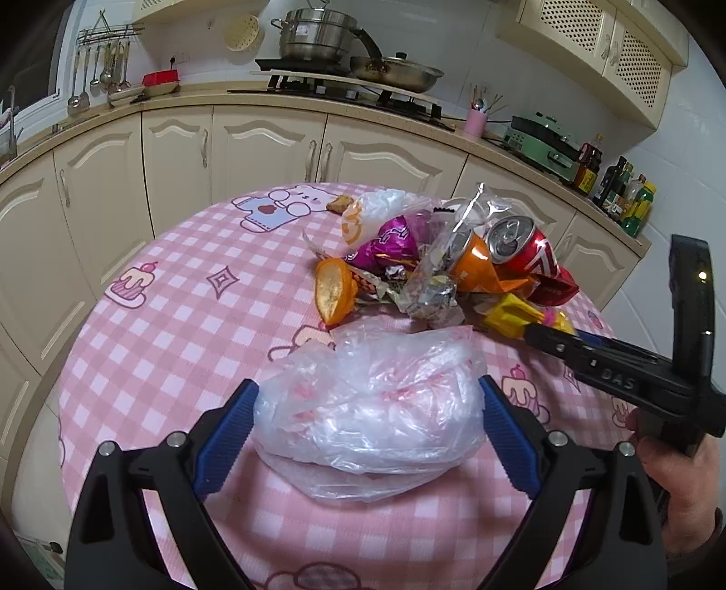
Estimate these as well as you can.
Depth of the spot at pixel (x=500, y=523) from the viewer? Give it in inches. 4.1
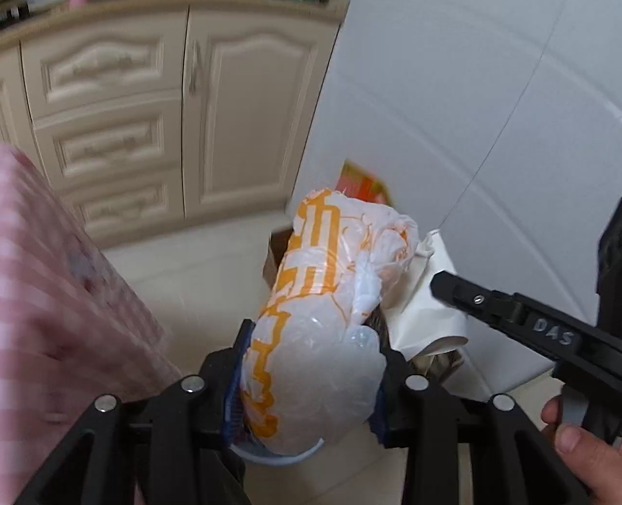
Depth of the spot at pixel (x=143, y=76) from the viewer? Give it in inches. 20.7
